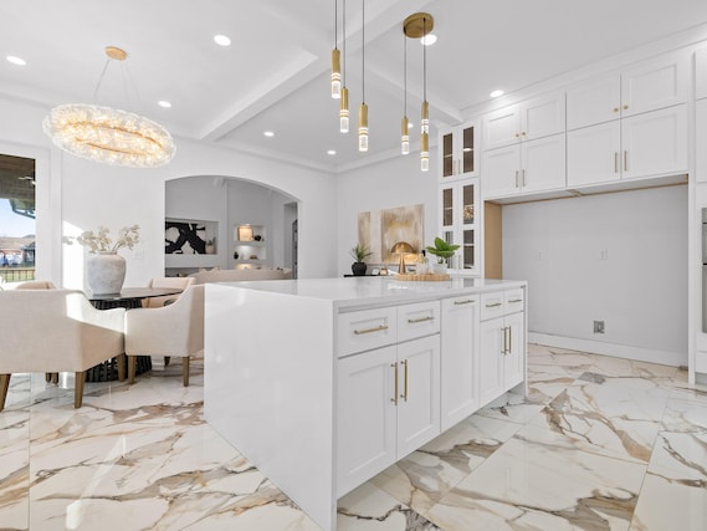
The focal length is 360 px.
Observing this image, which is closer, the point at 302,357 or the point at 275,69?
the point at 302,357

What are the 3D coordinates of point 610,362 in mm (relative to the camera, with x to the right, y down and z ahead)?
(2588, 977, 3619)

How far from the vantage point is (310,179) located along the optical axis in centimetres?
689

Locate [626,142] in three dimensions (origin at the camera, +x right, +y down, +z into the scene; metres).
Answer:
(2.50, -1.13, 3.29)

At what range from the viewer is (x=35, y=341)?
2331 millimetres

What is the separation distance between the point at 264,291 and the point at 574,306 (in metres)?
3.89

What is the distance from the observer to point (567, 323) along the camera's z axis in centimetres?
421

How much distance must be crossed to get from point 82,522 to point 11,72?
4440mm

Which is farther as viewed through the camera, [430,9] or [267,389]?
[430,9]

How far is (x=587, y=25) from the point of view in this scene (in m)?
2.91

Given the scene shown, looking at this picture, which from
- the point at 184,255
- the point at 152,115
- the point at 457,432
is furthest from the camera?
the point at 184,255

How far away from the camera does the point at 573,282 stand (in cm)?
415

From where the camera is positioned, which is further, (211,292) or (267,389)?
(211,292)

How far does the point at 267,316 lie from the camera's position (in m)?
1.61

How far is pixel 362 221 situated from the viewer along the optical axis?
269 inches

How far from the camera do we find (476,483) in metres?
1.61

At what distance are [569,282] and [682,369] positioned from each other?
1254mm

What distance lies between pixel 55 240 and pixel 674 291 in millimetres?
6778

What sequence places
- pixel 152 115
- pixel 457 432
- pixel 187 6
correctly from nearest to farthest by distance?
pixel 457 432
pixel 187 6
pixel 152 115

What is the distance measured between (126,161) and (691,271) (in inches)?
210

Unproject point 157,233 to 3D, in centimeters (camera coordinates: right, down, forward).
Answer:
(-276, -45, 499)

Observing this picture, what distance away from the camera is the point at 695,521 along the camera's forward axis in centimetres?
137

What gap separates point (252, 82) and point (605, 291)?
447cm
